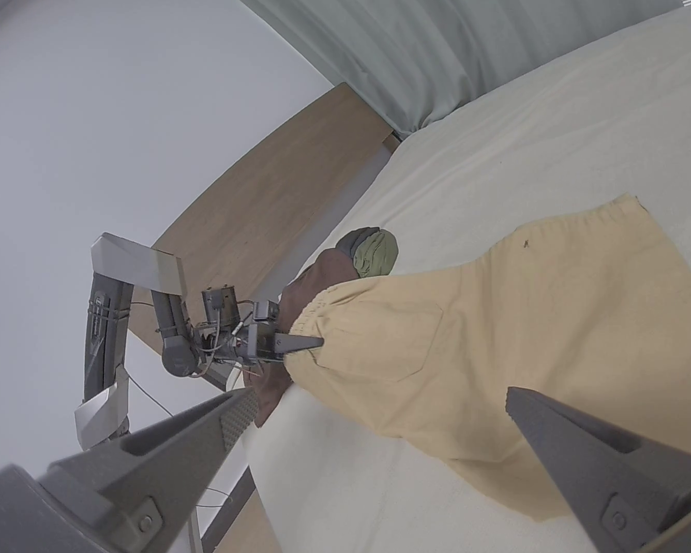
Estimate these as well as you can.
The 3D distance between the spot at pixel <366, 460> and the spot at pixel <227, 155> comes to 45.9 inches.
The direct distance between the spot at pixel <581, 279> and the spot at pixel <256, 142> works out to 49.0 inches.
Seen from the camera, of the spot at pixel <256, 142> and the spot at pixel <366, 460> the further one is the spot at pixel <256, 142>.
